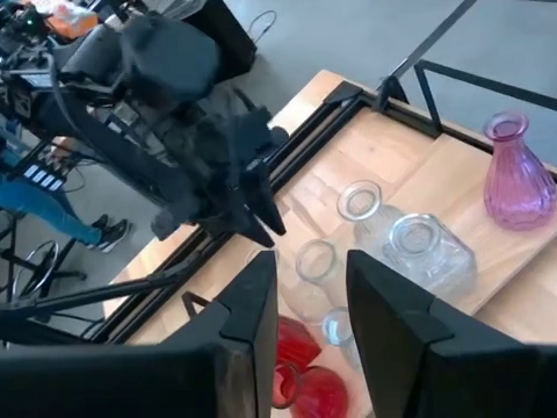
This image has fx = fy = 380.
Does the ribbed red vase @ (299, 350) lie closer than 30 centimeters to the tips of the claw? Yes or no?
no

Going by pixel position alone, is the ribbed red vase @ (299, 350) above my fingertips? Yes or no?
no

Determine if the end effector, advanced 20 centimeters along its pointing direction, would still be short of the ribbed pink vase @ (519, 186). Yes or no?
yes

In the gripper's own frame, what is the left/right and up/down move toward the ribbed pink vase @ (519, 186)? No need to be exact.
right: 24 centimeters; down: 6 centimeters

